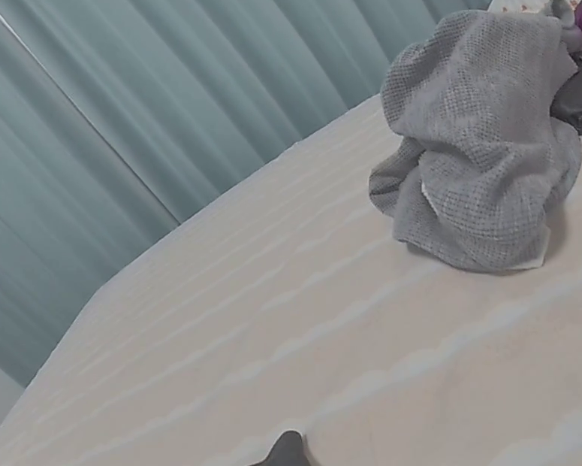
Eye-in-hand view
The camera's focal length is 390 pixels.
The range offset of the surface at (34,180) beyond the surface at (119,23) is 0.2 m.
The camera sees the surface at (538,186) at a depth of 0.2 m.
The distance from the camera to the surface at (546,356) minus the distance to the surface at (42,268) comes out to -1.6 m.
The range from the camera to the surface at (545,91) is 0.3 m.
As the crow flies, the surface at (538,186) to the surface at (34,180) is 1.8 m.
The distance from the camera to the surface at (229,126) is 1.4 m.
